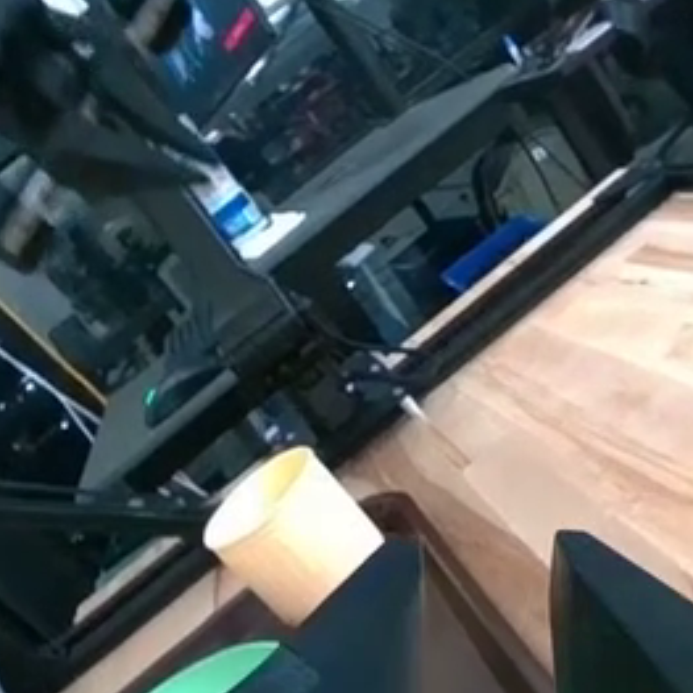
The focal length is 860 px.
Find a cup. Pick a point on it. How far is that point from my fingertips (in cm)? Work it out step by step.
Where the fingertips would meet: at (481, 564), depth ≈ 10.9 cm
Cup: at (293, 536), depth ≈ 50.3 cm
Ahead = object depth - fingertip depth = 50.3 - 10.9 = 39.4 cm
Right of the fingertips ≈ -7.2 cm
Down from the fingertips ≈ 5.1 cm
Distance = √(ahead² + right² + down²) = √(39.4² + (-7.2)² + 5.1²) = 40.4 cm
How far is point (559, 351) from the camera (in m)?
0.66
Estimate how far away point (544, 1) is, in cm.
287.0
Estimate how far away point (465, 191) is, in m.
3.92
